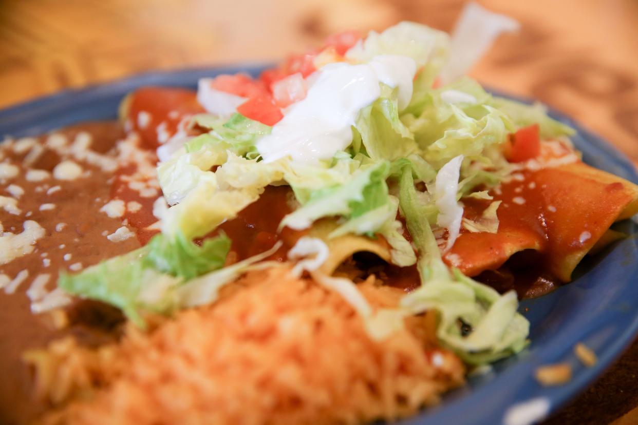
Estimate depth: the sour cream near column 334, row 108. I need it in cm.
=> 25.3 centimetres
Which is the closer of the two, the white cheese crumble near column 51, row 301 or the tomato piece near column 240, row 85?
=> The white cheese crumble
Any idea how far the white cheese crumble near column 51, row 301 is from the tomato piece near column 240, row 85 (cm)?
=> 11.4 centimetres
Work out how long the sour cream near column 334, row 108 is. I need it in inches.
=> 2.4 inches
